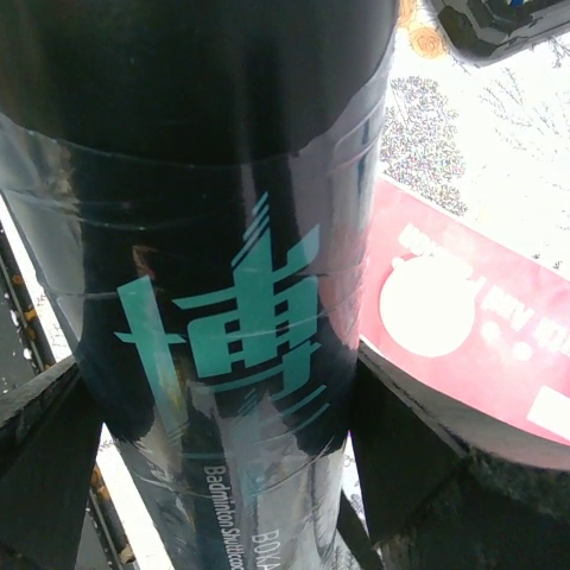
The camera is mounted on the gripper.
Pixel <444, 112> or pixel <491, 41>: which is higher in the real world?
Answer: pixel <491, 41>
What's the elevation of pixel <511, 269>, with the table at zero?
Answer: roughly 1.5 centimeters
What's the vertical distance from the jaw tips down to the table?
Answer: roughly 19.4 centimeters
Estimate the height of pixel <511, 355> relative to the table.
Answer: roughly 1.6 centimeters
